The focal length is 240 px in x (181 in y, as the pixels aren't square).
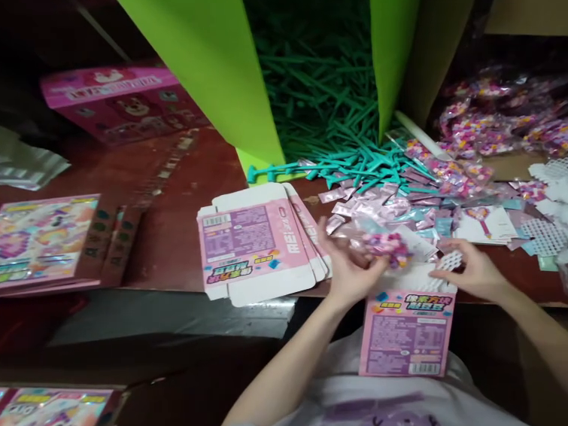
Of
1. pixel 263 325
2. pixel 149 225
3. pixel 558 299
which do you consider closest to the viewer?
pixel 558 299

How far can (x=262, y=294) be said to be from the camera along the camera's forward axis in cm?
40.7

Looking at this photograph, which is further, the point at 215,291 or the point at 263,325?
the point at 263,325

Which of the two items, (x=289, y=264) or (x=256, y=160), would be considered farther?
(x=256, y=160)

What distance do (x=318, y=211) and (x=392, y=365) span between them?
363 mm

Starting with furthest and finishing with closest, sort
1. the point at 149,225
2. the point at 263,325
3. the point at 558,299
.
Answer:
the point at 263,325 > the point at 149,225 > the point at 558,299

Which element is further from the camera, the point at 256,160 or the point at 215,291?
the point at 256,160

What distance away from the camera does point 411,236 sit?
380 millimetres

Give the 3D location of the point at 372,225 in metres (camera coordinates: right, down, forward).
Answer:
(0.158, 0.029, 0.418)

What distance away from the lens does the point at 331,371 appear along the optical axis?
37.2 centimetres

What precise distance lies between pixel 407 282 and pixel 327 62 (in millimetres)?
595

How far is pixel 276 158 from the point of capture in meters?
0.526

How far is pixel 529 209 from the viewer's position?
357 mm

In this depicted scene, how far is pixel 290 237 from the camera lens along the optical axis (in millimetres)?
448

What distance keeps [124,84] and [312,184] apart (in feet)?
1.393

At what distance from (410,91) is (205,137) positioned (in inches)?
19.64

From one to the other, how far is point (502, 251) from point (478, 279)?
0.172 metres

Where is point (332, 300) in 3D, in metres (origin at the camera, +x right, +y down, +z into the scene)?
(0.056, 0.142, 0.284)

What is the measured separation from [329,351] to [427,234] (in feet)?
1.061

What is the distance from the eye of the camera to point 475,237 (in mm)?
340

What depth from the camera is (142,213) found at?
0.583 meters

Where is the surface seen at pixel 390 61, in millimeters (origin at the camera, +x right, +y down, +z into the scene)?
(179, -346, 397)

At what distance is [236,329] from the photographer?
1055 mm
